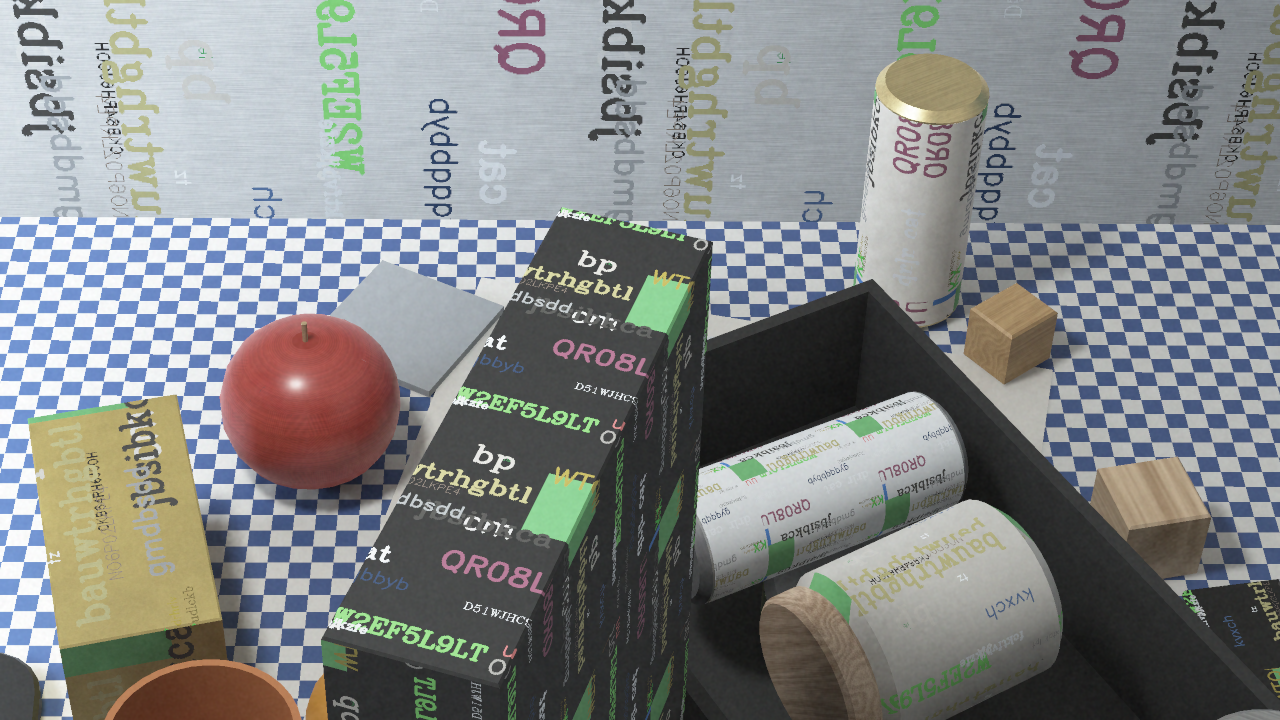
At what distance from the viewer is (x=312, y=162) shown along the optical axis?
155.0cm

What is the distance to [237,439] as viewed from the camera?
1124mm

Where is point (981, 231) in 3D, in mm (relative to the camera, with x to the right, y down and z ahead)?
(177, -66, 1306)

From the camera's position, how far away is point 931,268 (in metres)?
1.218

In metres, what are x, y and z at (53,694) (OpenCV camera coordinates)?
(-0.247, 0.141, 1.063)

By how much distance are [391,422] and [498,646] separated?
456 mm

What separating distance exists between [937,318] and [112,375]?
0.402 metres

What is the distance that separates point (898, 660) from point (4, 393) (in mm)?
474

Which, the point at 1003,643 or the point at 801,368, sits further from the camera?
the point at 801,368

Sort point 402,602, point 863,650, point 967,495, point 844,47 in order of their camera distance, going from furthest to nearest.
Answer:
point 844,47 > point 967,495 > point 863,650 > point 402,602

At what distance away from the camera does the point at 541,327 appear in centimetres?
78.3

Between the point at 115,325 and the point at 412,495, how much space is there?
1.784 ft

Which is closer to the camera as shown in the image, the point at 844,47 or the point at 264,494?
the point at 264,494

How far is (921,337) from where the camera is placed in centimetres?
113.1

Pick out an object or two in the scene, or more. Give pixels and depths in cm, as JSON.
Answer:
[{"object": "jar", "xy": [915, 622], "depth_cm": 96.9}, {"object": "block", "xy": [1010, 333], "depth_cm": 119.9}]

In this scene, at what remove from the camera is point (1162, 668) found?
103.6cm

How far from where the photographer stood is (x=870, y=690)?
37.90 inches

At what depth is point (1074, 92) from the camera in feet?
5.011
